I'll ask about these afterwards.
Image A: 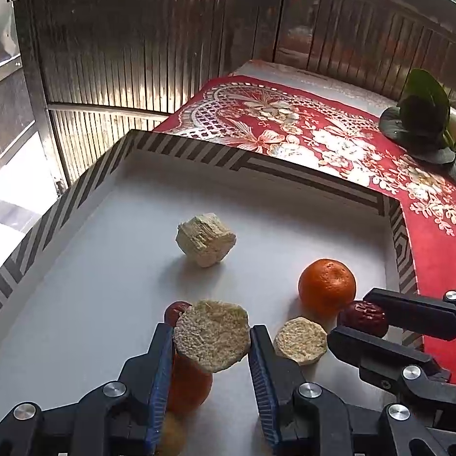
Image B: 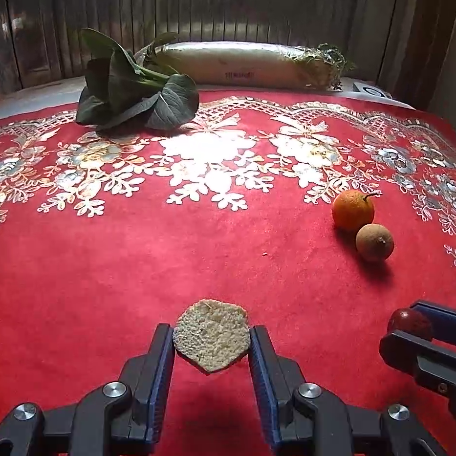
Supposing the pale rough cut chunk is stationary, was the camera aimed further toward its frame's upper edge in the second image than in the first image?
yes

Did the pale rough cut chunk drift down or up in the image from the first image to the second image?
down

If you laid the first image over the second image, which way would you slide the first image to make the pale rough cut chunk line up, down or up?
down

